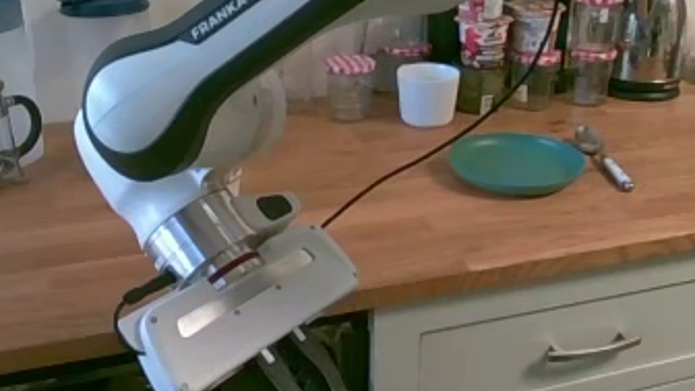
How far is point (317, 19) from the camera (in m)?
0.53
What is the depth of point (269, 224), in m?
0.69
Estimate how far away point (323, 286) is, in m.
0.70
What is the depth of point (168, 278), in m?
0.65
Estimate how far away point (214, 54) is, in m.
0.54
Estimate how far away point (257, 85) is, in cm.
63.8
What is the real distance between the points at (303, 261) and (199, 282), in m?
0.10
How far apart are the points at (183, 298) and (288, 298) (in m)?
0.09
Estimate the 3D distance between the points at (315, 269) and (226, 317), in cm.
9.5
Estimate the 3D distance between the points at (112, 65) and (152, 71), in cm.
3.2
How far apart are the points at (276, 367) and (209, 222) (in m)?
0.12
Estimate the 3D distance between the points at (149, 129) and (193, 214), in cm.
11.7
